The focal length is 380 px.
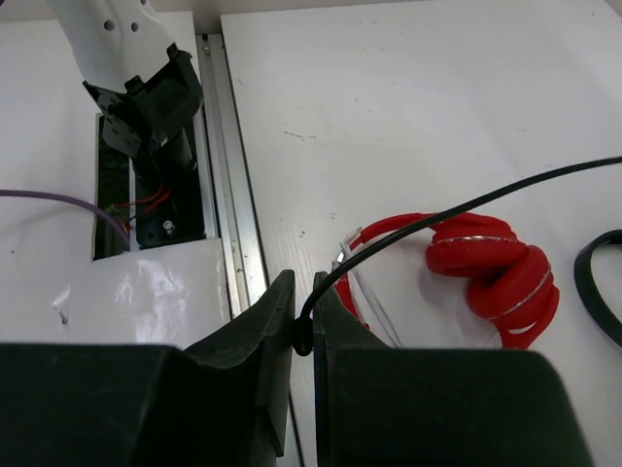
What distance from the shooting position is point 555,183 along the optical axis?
1.570 ft

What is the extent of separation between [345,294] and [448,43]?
1.518ft

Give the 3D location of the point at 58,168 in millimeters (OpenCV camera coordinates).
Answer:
(-299, -71, 433)

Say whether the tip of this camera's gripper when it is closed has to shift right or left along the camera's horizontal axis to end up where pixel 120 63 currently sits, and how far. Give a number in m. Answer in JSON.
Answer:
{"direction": "left", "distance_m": 0.144}

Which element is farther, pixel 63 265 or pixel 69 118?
pixel 69 118

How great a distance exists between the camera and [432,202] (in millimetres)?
452

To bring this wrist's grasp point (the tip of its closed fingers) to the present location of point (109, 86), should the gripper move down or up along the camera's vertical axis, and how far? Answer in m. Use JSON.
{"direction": "up", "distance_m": 0.133}

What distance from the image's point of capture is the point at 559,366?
36.9cm

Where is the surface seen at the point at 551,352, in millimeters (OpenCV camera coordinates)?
(231, 121, 375)

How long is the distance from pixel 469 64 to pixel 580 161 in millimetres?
212

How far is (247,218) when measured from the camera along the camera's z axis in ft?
1.401

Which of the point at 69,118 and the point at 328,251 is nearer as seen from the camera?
the point at 328,251

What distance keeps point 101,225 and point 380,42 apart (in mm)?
470

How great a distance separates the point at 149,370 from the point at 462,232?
1.149ft

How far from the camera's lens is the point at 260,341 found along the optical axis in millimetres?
79

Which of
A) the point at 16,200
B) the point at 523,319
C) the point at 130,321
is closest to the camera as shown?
the point at 523,319

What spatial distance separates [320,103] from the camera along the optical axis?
515 mm

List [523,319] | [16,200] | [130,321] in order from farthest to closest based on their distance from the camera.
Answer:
[16,200], [130,321], [523,319]

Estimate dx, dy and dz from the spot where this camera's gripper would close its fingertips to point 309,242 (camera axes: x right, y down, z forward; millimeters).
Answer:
(-5, -6, 265)

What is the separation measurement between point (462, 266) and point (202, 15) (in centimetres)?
53.0

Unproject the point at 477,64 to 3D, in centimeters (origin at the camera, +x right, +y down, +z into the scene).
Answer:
(24.2, -25.4, 57.8)

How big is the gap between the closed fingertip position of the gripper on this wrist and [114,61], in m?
0.246

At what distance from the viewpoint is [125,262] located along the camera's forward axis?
0.382 m

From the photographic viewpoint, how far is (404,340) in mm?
370

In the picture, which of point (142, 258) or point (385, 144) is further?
point (385, 144)

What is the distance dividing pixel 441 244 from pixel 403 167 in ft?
0.487

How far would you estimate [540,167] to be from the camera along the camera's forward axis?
19.24 inches
